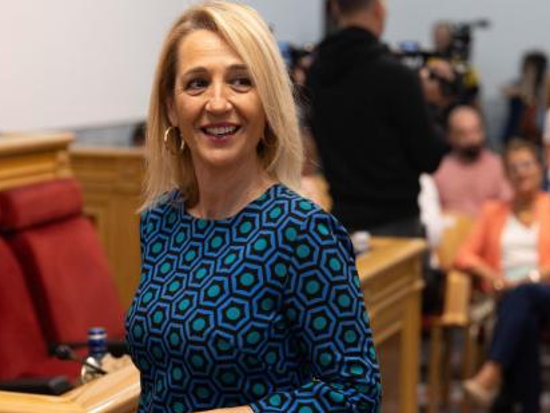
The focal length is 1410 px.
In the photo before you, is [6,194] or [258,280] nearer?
[258,280]

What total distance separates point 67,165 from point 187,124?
11.6 ft

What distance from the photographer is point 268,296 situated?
6.55ft

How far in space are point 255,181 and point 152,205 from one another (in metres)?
0.21

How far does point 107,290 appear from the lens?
5343mm

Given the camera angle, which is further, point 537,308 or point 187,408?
point 537,308

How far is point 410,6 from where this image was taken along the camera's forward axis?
11.8 metres

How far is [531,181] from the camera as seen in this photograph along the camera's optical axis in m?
6.66

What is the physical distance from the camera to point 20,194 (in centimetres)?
501

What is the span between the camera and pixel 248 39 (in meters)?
2.05

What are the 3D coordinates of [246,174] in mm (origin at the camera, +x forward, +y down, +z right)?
(2102, -48, -43)

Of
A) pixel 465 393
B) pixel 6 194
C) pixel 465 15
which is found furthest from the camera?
pixel 465 15

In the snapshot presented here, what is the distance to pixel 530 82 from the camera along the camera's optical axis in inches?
445

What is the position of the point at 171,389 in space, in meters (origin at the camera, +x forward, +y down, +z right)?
(2.06, 0.27, -0.15)

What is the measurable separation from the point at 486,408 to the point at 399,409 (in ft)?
5.21

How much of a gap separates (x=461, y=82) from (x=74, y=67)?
2128mm

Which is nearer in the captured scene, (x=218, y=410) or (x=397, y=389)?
(x=218, y=410)

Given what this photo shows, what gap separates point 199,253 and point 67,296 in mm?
3083

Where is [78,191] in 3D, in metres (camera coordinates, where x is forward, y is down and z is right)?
(5.40, -0.06, -0.75)

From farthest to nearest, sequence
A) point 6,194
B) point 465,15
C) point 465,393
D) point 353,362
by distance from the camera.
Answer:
point 465,15, point 465,393, point 6,194, point 353,362

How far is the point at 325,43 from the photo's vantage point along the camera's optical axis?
546 centimetres

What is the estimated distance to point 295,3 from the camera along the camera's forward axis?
34.5ft

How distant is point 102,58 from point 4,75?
3.39 feet
